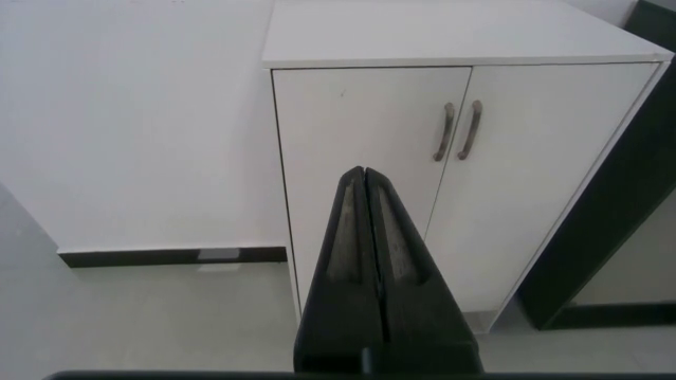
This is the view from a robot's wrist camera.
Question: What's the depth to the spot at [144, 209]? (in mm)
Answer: 918 mm.

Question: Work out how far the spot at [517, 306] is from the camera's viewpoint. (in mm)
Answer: 1044 mm.

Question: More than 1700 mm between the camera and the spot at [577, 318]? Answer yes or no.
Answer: No.

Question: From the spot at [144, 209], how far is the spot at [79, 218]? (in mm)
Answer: 179 mm.

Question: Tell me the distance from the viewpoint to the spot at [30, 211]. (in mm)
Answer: 880 mm.

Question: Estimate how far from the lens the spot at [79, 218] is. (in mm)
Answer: 918 mm.

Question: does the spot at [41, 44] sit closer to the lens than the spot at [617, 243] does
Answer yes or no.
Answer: Yes.

